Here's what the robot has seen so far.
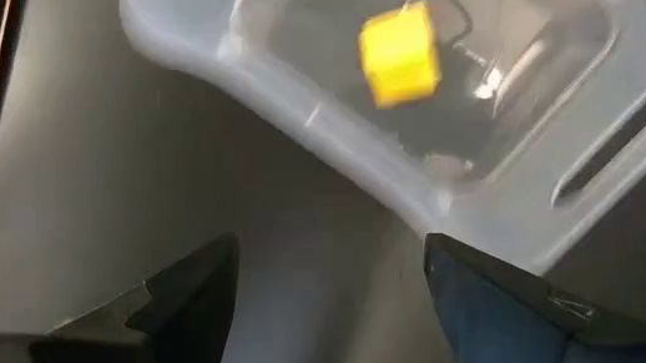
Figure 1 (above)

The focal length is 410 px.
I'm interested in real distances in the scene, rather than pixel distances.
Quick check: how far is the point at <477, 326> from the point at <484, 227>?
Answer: 6.0 inches
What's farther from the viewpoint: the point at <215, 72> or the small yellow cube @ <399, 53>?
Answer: The point at <215, 72>
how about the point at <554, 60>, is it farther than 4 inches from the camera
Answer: Yes
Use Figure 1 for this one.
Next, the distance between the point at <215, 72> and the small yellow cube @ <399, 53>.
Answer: 4.2 inches
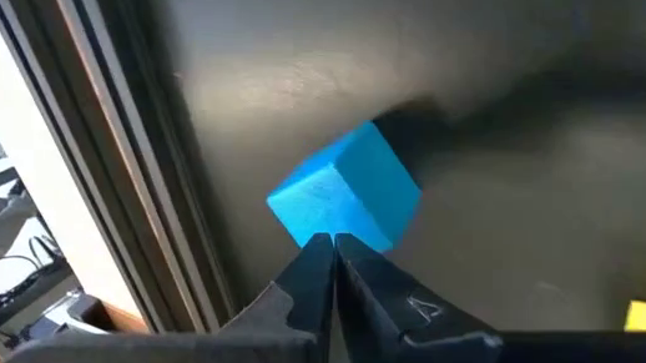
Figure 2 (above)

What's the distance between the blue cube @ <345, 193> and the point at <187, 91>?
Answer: 3.3 inches
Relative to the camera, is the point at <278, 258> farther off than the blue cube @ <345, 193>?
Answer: Yes
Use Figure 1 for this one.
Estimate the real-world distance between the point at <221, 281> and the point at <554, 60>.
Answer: 7.6 inches
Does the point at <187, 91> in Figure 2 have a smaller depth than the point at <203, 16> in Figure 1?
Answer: Yes
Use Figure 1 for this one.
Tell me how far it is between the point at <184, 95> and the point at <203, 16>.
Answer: 1.9 inches
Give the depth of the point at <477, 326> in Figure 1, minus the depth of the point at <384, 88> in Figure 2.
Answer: -1.3 inches
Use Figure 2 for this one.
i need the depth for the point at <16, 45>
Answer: 6.4 inches
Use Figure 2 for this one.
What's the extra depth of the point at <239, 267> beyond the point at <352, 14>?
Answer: 3.4 inches
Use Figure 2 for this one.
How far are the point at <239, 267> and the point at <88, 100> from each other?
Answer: 4.2 inches
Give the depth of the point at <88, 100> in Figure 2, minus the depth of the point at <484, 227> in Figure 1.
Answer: -1.7 inches
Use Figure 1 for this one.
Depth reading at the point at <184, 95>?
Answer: 9.4 inches
